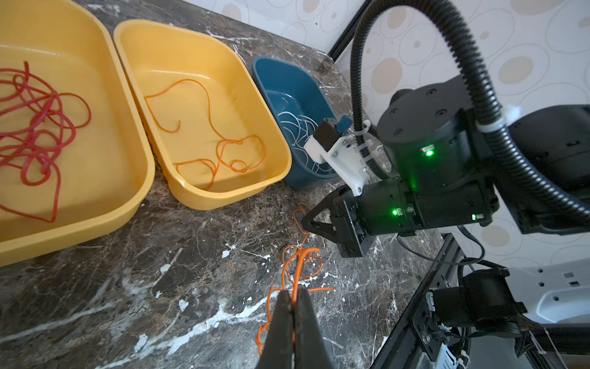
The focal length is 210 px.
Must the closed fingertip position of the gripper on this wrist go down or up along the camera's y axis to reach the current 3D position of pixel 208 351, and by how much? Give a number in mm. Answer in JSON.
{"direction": "down", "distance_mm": 104}

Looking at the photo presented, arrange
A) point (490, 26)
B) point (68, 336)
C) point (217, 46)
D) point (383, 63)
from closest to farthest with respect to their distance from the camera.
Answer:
1. point (68, 336)
2. point (217, 46)
3. point (490, 26)
4. point (383, 63)

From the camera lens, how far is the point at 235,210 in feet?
0.939

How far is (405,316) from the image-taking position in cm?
37.6

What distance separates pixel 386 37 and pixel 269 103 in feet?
1.989

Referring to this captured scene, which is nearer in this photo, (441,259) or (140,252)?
(140,252)

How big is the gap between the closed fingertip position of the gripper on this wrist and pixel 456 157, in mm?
139

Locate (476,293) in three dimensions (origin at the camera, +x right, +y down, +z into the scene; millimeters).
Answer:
(311, 172, 348)

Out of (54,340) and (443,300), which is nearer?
(54,340)

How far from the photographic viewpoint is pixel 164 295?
205mm

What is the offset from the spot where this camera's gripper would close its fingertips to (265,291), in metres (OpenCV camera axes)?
(-0.033, 0.075, 0.166)

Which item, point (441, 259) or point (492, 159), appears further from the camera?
point (441, 259)

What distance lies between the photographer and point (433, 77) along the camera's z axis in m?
0.613

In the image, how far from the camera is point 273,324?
7.2 cm

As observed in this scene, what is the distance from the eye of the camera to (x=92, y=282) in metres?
0.182

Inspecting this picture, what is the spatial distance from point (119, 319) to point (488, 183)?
0.324m

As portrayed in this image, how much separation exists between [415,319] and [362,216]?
28.1 cm

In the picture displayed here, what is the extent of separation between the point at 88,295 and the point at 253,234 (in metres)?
0.165

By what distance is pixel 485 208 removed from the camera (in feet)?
0.533

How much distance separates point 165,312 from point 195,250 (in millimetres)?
61

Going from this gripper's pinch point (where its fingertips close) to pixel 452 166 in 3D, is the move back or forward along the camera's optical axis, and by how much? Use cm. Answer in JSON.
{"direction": "forward", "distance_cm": 4.9}

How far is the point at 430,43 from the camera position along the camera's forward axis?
0.604 metres

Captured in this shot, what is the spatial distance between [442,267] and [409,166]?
513mm

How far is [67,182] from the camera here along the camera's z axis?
19.9 cm

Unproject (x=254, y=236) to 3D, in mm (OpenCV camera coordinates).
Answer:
(-51, 67, 284)

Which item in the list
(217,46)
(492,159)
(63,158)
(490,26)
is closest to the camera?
(492,159)

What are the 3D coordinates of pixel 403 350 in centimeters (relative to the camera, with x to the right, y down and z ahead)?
(18.3, 25.3, 33.7)
